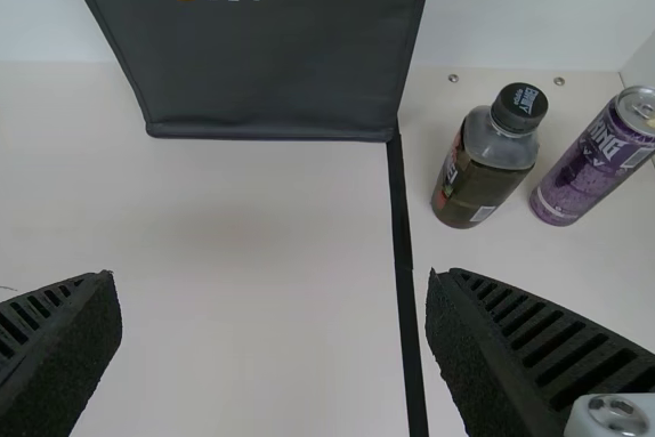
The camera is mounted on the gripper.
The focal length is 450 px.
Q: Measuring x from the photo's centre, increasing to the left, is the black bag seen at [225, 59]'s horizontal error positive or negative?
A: positive
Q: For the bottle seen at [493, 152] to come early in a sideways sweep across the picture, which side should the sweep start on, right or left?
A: right
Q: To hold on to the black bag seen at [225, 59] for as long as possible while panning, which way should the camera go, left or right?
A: left
